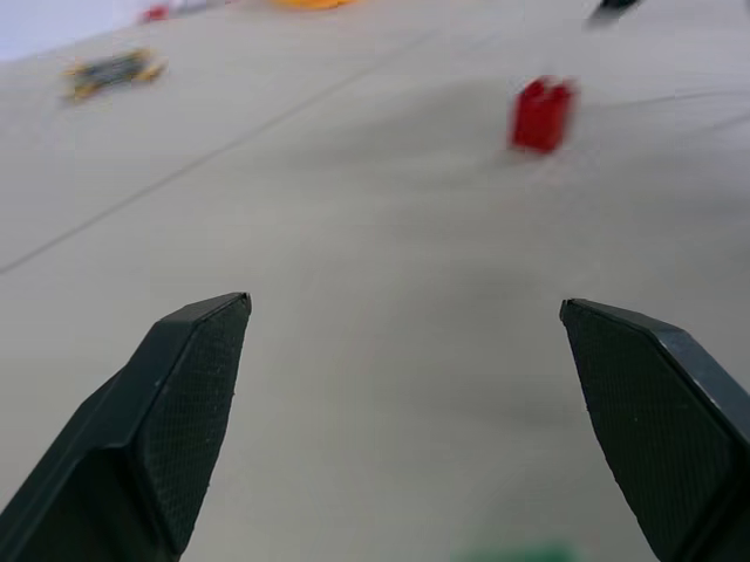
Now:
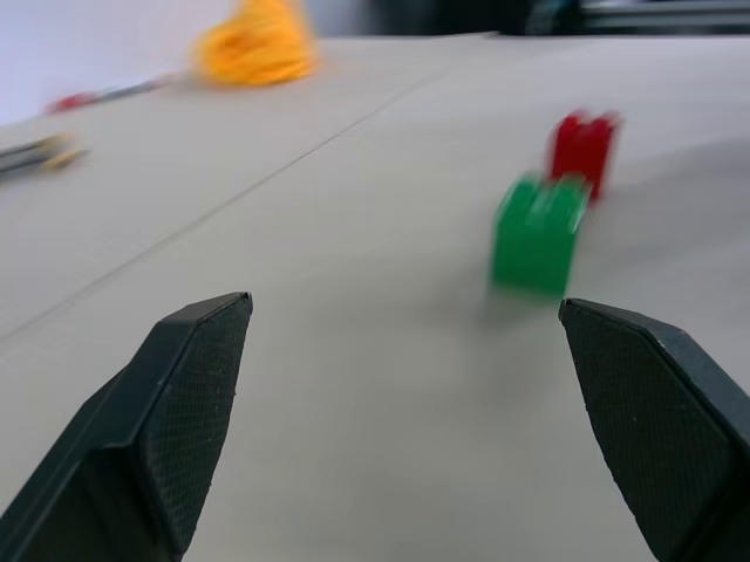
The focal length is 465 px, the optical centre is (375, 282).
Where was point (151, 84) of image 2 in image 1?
out of view
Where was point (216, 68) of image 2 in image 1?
out of view
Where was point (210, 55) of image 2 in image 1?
out of view
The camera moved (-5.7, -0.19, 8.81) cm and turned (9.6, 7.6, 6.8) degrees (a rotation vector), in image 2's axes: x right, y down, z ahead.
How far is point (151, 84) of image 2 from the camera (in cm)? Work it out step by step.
Match in image 1: out of view, so can't triangulate
Depth ≈ 69.8 cm
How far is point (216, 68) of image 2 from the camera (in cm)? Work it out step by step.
Match in image 1: out of view, so can't triangulate
Depth ≈ 61.3 cm
